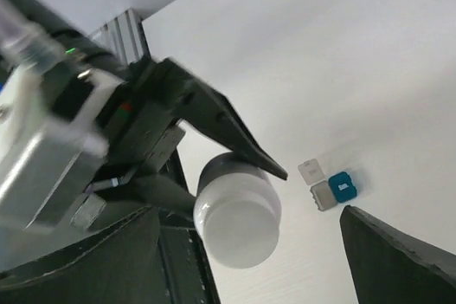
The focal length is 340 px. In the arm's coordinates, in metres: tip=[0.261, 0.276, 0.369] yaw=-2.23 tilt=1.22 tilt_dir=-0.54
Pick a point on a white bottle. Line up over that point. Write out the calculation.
White bottle: pixel (237, 207)
Spot straight below the gripper: (265, 222)
Error right in the image ~ -0.011 m
Error up in the image ~ 0.006 m
Image right, in the arm's axes = (cos(yaw), sin(yaw)) = (cos(-2.23), sin(-2.23)) = (-0.612, -0.790)
Image up, in the arm's axes = (-sin(yaw), cos(yaw)) = (0.790, -0.612)
Move = error right * image right + error up * image up = -0.011 * (-0.612, -0.790) + 0.006 * (0.790, -0.612) = (0.011, 0.005) m
Target = tip + move = (0.261, 0.276) + (0.011, 0.005) = (0.272, 0.281) m
Length of the move = sqrt(0.011**2 + 0.005**2) = 0.012 m
Lined up before the move (within 0.02 m)? 0.012 < 0.02, so yes
